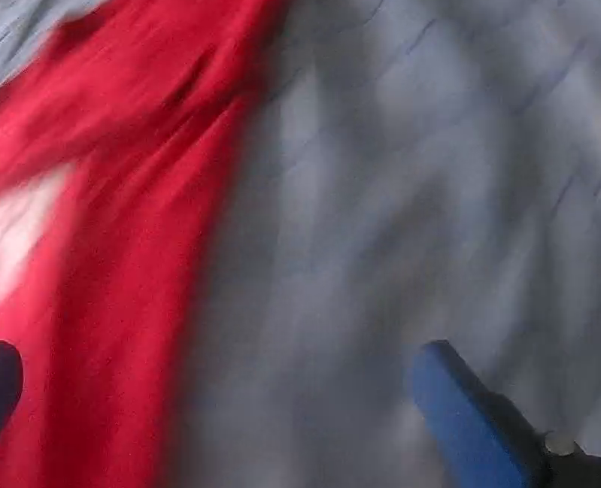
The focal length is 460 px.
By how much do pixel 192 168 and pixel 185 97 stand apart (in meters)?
0.062

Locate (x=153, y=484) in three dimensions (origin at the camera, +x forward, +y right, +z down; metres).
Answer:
(0.146, -0.049, 0.089)

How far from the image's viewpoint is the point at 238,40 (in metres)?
0.256

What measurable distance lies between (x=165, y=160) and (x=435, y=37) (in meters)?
0.155

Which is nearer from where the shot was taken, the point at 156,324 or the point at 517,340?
the point at 517,340

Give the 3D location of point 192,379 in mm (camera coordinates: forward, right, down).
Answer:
(163, -38, 51)

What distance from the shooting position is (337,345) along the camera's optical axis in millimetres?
151

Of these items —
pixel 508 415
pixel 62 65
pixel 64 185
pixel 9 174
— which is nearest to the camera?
pixel 508 415

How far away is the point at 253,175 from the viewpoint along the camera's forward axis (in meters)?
0.212

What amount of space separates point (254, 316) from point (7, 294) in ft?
0.511

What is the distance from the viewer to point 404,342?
14.5 centimetres

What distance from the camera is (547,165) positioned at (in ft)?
0.511

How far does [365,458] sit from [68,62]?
1.380 feet

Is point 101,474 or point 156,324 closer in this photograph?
point 101,474

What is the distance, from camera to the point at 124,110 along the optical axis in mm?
274

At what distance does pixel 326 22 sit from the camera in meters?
0.261

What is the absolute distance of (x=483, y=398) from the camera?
0.279 feet

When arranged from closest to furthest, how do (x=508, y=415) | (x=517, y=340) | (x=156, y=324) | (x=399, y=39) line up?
(x=508, y=415)
(x=517, y=340)
(x=156, y=324)
(x=399, y=39)

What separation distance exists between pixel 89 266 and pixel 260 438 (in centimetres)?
12.3

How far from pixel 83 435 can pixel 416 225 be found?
0.504 feet

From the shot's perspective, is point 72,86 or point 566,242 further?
point 72,86

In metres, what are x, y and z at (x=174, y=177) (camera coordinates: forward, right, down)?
(0.218, -0.061, -0.032)

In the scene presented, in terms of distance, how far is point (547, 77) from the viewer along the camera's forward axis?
0.556 ft
